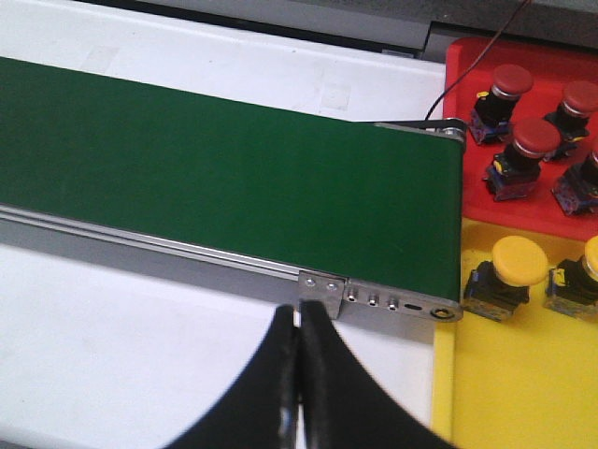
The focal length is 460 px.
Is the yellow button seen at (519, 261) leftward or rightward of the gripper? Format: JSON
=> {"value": "right"}
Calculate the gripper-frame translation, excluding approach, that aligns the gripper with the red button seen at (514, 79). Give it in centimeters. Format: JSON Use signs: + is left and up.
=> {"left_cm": -19.3, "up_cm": 3.7}
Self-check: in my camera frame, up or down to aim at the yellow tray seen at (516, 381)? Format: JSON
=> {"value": "down"}
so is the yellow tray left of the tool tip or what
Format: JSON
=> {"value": false}
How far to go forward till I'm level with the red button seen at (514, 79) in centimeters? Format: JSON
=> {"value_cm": 34.2}
